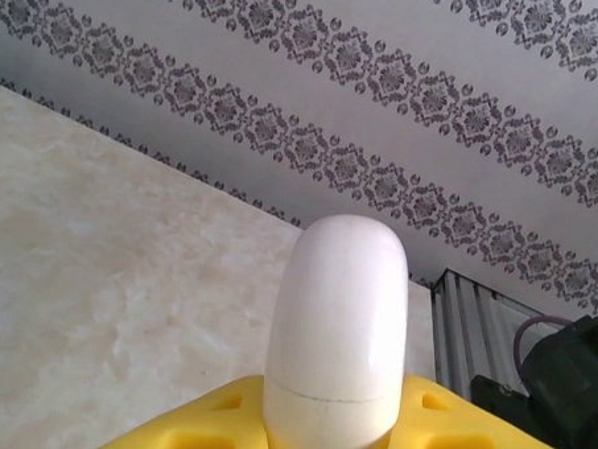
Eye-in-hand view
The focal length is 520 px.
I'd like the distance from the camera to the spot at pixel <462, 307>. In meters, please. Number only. 0.663
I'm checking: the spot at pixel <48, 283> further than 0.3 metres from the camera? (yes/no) yes
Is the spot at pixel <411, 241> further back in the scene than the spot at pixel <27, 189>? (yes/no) yes
